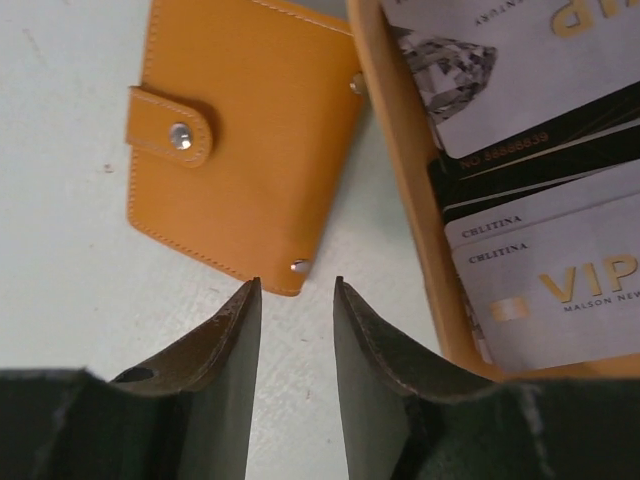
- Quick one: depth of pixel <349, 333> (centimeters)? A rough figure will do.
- about 10 centimeters
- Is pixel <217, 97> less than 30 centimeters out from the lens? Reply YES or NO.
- YES
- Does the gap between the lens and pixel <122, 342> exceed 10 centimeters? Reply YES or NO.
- YES
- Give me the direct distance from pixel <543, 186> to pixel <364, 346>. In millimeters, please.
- about 82 millimeters
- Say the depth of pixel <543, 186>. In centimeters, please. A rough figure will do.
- about 13 centimeters
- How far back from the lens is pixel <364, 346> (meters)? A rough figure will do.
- about 0.09 meters
